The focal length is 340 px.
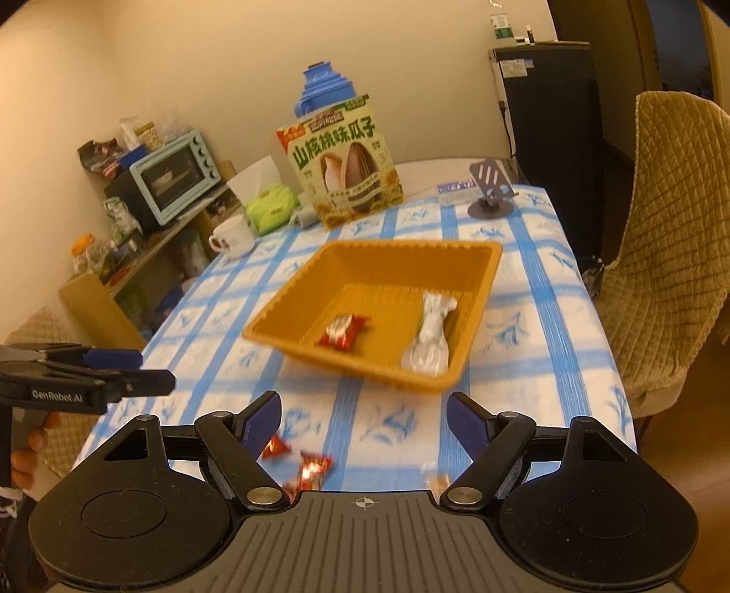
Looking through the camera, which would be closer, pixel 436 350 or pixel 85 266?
pixel 436 350

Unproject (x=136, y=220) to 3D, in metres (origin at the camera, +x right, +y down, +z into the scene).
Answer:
(-0.950, -0.398, 1.157)

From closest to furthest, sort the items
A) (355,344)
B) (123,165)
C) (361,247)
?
1. (355,344)
2. (361,247)
3. (123,165)

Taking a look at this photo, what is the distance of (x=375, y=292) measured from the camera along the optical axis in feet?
1.635

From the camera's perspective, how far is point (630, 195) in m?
1.754

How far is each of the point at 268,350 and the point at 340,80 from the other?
1.963 feet

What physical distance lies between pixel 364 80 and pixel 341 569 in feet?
4.548

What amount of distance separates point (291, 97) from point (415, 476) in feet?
4.623

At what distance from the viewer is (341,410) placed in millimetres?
359

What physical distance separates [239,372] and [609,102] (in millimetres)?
3289

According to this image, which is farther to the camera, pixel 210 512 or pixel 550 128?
pixel 550 128

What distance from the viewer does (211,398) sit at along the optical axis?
44.0cm

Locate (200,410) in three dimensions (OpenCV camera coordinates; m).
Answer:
(-0.228, 0.132, 0.426)

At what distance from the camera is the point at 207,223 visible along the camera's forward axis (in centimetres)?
132.5

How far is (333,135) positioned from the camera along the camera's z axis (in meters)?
0.597

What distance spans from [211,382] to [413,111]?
3.837 ft

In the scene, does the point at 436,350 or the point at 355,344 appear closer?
the point at 436,350

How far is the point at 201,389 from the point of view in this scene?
46.0 centimetres

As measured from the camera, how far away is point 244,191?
807 mm

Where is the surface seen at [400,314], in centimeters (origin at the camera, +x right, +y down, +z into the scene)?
(4.8, -0.2, 44.5)

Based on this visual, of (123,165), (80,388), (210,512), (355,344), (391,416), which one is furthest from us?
(123,165)

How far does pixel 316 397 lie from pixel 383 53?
122.0cm

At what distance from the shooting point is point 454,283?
436 millimetres
